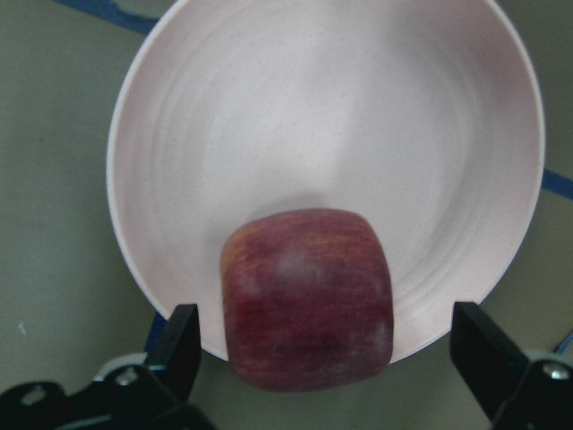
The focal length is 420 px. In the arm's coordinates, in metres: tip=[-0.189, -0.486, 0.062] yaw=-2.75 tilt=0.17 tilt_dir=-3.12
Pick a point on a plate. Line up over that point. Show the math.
Plate: at (390, 111)
Spot straight below the gripper: (323, 315)
Error right in the image ~ 0.045 m
Error up in the image ~ 0.073 m
Image right, in the arm's axes = (cos(yaw), sin(yaw)) = (cos(-2.75), sin(-2.75)) = (-0.924, -0.382)
Image up, in the arm's axes = (-sin(yaw), cos(yaw)) = (0.382, -0.924)
Move = error right * image right + error up * image up = 0.045 * (-0.924, -0.382) + 0.073 * (0.382, -0.924) = (-0.014, -0.085) m
New position = tip + move = (-0.189, -0.486) + (-0.014, -0.085) = (-0.203, -0.571) m
Length of the move = sqrt((-0.014)**2 + (-0.085)**2) = 0.086 m
Lined up already (within 0.02 m)? 0.086 >= 0.02, so no
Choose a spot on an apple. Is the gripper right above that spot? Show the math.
Apple: at (305, 275)
Spot straight below the gripper: (323, 315)
Error right in the image ~ -0.008 m
Error up in the image ~ 0.018 m
Image right, in the arm's axes = (cos(yaw), sin(yaw)) = (cos(-2.75), sin(-2.75)) = (-0.924, -0.382)
Image up, in the arm's axes = (-sin(yaw), cos(yaw)) = (0.382, -0.924)
Move = error right * image right + error up * image up = -0.008 * (-0.924, -0.382) + 0.018 * (0.382, -0.924) = (0.014, -0.014) m
New position = tip + move = (-0.189, -0.486) + (0.014, -0.014) = (-0.175, -0.500) m
Length of the move = sqrt(0.014**2 + (-0.014)**2) = 0.01980 m
Lined up (within 0.02 m)? 0.01980 < 0.02, so yes
